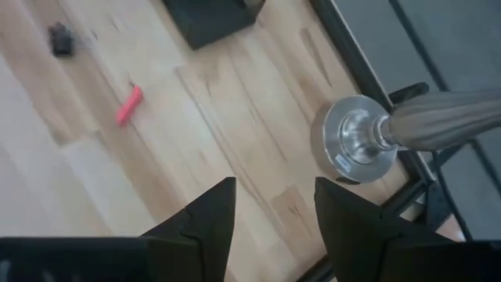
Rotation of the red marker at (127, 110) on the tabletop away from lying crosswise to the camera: 62 deg
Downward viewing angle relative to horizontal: 71 deg
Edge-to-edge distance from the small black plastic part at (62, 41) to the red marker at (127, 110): 8.0 centimetres
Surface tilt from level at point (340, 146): 27 deg
